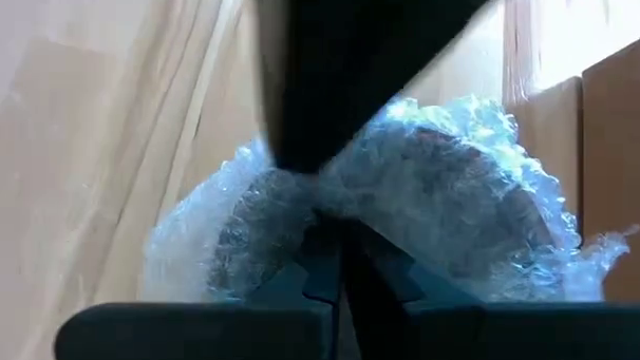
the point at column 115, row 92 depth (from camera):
148 mm.
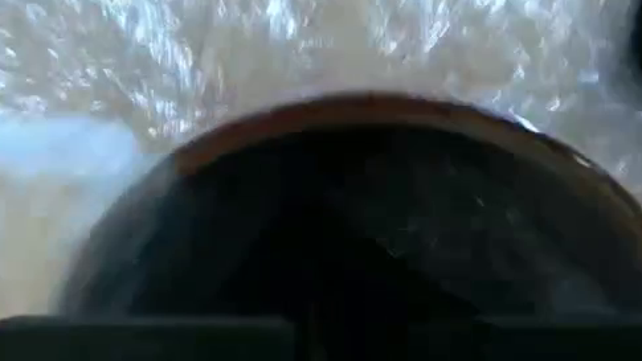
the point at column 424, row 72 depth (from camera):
141 mm.
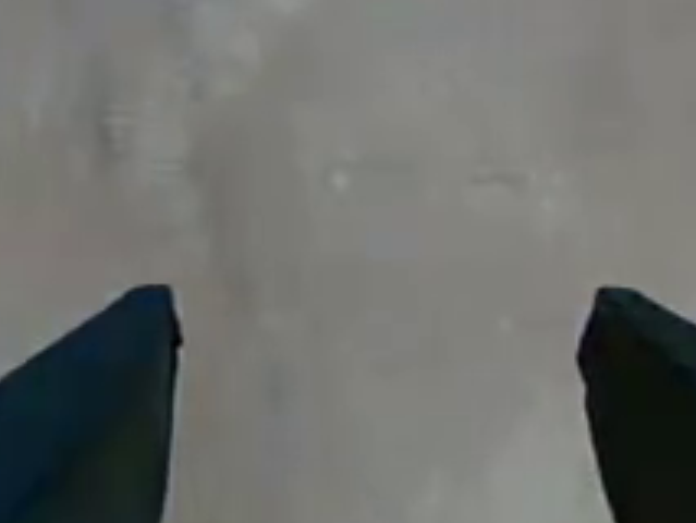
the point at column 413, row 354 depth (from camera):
160 mm.
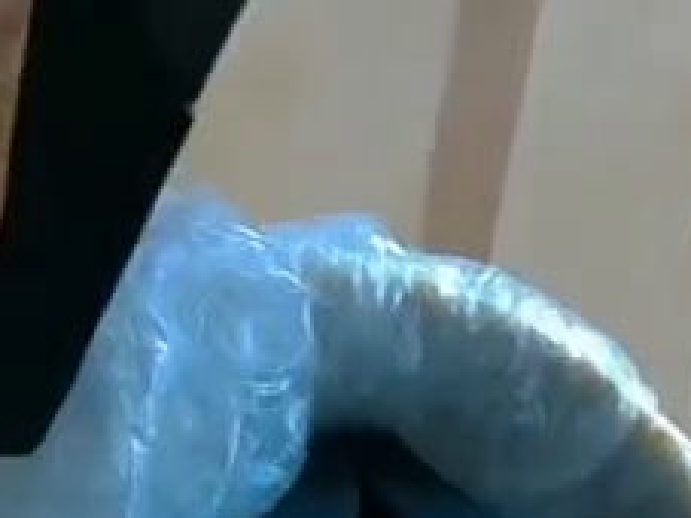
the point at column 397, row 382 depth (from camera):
93 mm.
